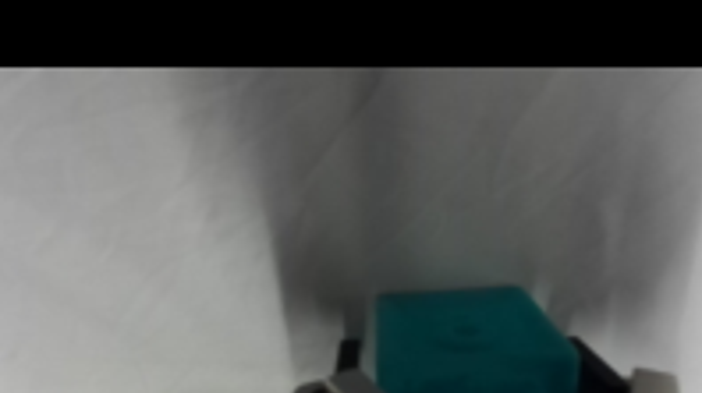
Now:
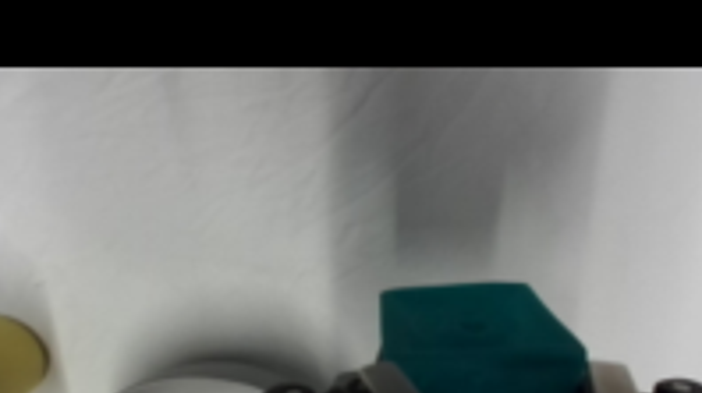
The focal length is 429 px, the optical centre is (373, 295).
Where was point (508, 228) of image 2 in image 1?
[635, 270]
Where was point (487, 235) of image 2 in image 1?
[599, 285]
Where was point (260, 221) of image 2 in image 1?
[227, 300]
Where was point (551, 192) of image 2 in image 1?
out of view
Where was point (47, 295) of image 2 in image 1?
out of view
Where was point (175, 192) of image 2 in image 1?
[88, 271]
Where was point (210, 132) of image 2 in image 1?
[123, 170]
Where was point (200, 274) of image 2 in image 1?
[151, 384]
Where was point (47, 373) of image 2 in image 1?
out of view
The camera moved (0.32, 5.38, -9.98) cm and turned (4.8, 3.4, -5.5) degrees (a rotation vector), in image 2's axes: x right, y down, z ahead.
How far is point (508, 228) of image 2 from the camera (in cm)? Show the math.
In image 1: (635, 270)
Lens distortion: small
Without the rotation = (635, 270) rotated by (-4.8, -3.4, 5.5) degrees = (601, 329)
Shift in y = 329 - 228 = 101 px
Pixels from centre = 329 - 295 = 34 px
Depth = (focal length * move down - pixels from centre * move ahead) / shift = (429 * 5.38 - 34 * (-9.98)) / 101 = (2308.02 - (-339.32)) / 101 = 2647.34 / 101 = 26.2 cm
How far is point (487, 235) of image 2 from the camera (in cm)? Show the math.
In image 1: (599, 285)
Lens distortion: small
Without the rotation = (599, 285) rotated by (-4.8, -3.4, 5.5) degrees = (566, 341)
Shift in y = 341 - 235 = 106 px
Pixels from centre = 341 - 295 = 46 px
Depth = (focal length * move down - pixels from centre * move ahead) / shift = (429 * 5.38 - 46 * (-9.98)) / 106 = (2308.02 - (-459.08)) / 106 = 2767.1 / 106 = 26.1 cm
